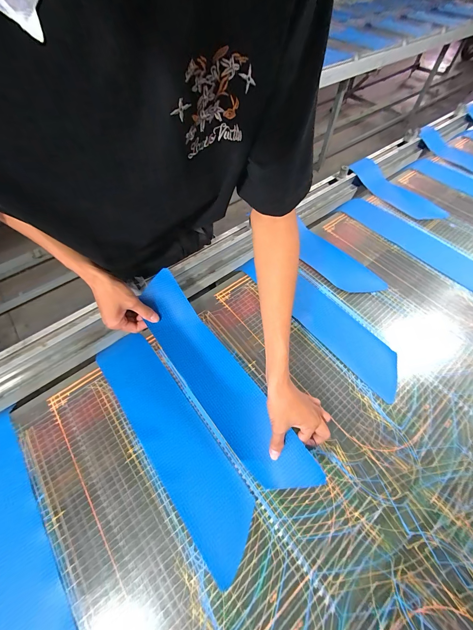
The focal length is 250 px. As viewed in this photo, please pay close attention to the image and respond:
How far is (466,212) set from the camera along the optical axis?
771 millimetres

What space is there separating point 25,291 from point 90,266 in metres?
1.565

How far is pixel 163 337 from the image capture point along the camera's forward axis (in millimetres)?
488

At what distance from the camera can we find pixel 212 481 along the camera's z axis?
1.346 ft

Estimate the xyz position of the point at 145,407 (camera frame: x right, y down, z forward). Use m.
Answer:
(-0.175, 0.179, 0.476)

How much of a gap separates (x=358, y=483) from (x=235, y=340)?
0.331 metres

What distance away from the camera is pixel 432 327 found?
56.3 centimetres

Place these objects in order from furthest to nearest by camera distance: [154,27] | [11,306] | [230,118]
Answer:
[11,306] > [230,118] > [154,27]

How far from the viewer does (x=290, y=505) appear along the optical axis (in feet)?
1.293

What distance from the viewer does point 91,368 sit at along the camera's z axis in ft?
1.699

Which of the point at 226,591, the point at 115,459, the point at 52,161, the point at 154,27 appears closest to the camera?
the point at 154,27

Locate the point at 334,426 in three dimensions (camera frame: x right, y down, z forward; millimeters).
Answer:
(179, 205, 453)

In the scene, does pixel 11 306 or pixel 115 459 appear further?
pixel 11 306

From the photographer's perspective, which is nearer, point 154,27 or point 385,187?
point 154,27

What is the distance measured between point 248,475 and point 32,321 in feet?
5.381

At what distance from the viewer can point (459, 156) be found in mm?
969

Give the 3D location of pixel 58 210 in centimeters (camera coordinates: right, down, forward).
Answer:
(-19.6, -11.5, 27.1)

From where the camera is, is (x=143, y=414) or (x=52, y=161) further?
(x=143, y=414)

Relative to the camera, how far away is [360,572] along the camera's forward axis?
14.02 inches

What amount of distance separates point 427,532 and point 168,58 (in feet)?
2.210

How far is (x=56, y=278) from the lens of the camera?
5.287ft

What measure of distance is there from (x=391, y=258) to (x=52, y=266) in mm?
1894

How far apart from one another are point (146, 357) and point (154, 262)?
0.212 m
